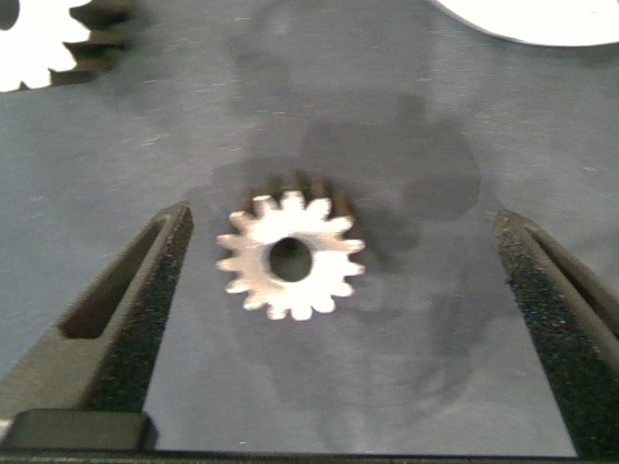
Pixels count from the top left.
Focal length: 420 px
### which one closer to camera, the spot at pixel (x=573, y=414) or the spot at pixel (x=206, y=282)?
The spot at pixel (x=573, y=414)

### Tell me the distance between the camera and the spot at pixel (x=45, y=289).
~15.2 centimeters

### ok so the spot at pixel (x=203, y=386) and the spot at pixel (x=426, y=242), which one is further away from the camera in this shot
The spot at pixel (x=203, y=386)

